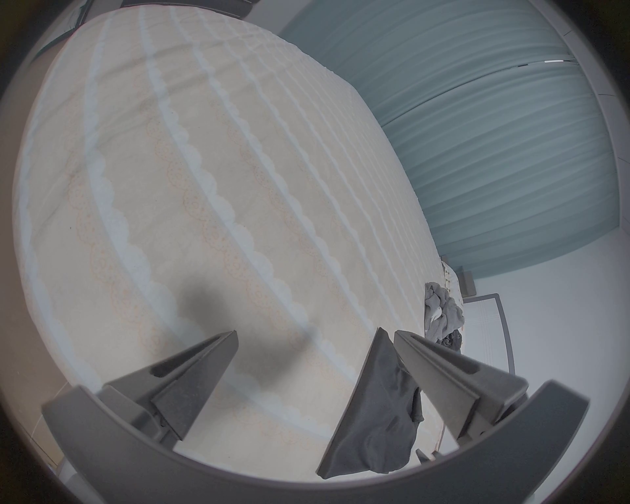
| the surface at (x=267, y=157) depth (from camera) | 17.7 centimeters |
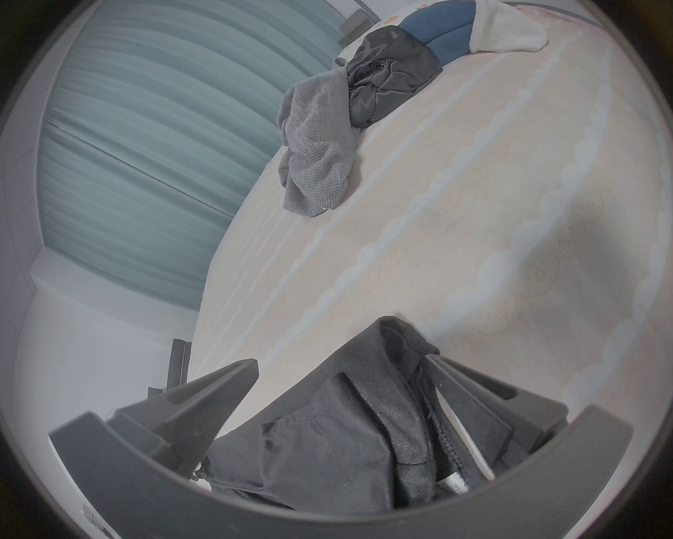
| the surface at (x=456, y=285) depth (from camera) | 9.3 centimeters |
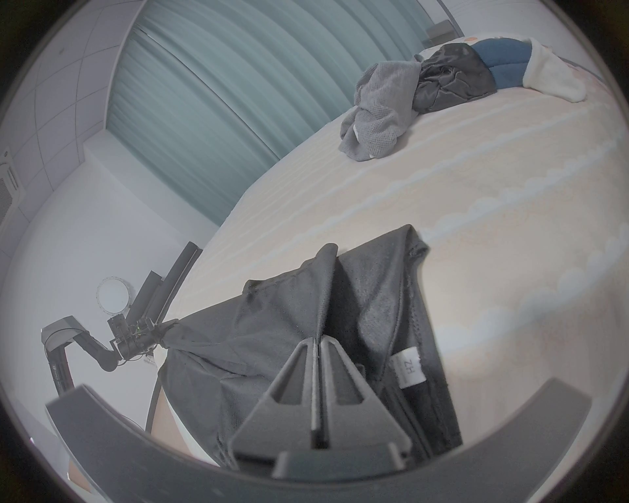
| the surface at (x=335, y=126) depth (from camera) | 66.3 centimeters |
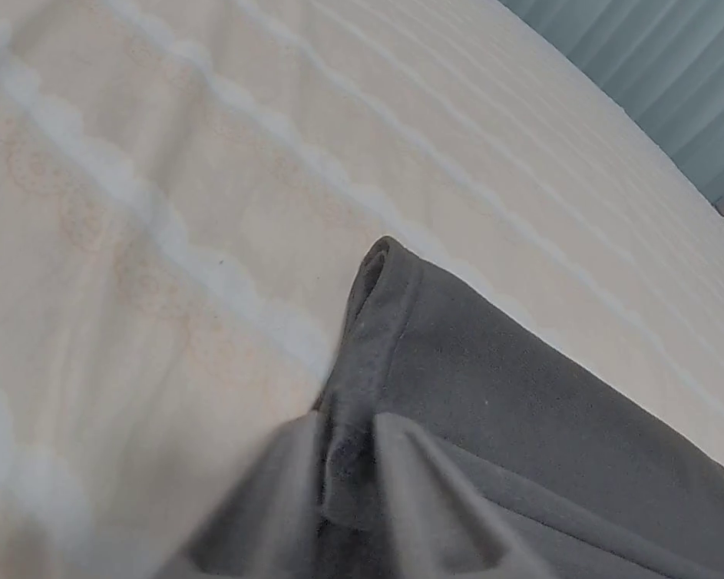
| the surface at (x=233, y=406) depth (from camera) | 10.4 centimeters |
